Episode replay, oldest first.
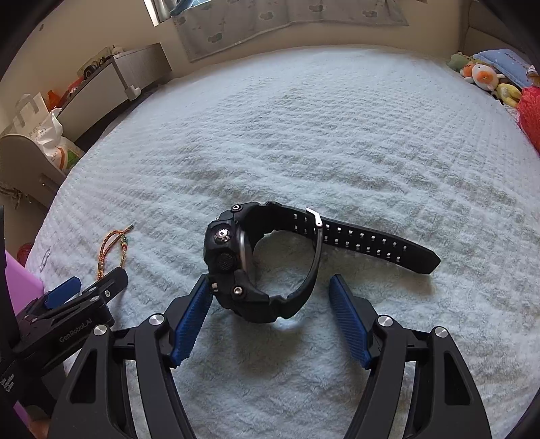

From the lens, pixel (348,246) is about 12.1 centimetres away.
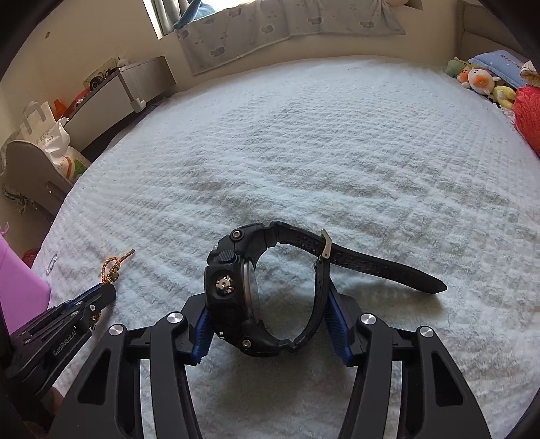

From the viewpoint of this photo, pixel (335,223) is 15.0 centimetres away.
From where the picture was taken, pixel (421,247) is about 12.1 centimetres away.
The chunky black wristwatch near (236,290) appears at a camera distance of 8.4 centimetres.
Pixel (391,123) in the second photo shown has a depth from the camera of 23.2 centimetres.
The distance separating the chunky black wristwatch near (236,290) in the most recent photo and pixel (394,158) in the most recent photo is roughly 20.4 centimetres.
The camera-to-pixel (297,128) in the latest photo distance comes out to 26.0 centimetres.
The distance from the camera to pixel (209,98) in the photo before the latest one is 36.7 centimetres.
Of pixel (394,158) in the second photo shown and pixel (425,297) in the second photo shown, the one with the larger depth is pixel (394,158) in the second photo shown.
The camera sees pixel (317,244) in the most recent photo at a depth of 10.8 centimetres.
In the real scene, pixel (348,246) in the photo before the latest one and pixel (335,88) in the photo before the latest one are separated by 30.2 centimetres, point to point.
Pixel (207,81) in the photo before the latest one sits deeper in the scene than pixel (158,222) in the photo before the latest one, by 33.3 centimetres.
